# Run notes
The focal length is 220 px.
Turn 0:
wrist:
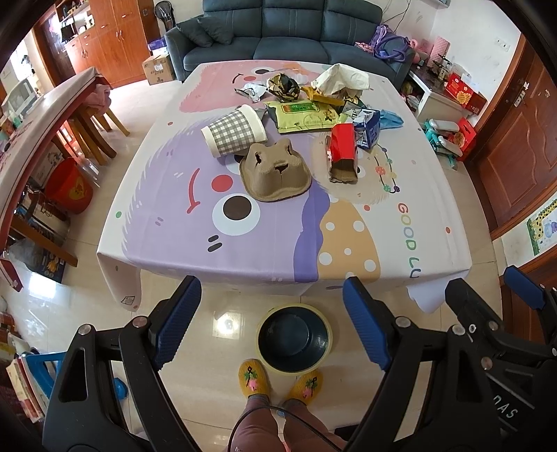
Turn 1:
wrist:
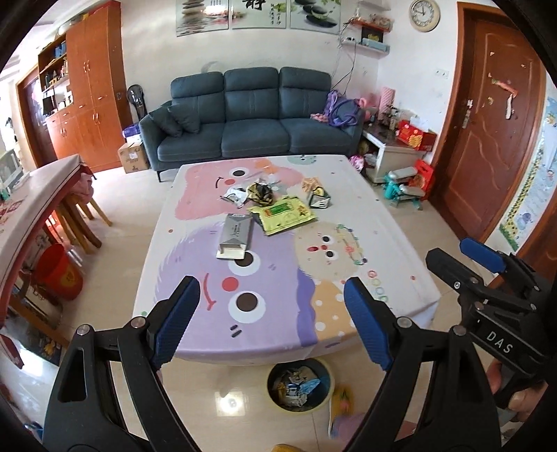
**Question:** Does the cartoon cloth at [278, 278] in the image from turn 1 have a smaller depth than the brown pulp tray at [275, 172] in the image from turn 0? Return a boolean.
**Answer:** False

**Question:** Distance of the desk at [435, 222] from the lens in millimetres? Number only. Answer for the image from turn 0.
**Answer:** 299

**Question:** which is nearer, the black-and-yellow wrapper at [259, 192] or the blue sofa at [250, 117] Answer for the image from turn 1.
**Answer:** black-and-yellow wrapper

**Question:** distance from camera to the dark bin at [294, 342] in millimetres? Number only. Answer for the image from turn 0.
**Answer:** 740

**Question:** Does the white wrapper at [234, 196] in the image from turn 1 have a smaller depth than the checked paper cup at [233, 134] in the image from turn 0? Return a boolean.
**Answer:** False

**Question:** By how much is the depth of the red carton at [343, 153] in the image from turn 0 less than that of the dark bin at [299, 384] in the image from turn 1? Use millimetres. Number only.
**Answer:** 378

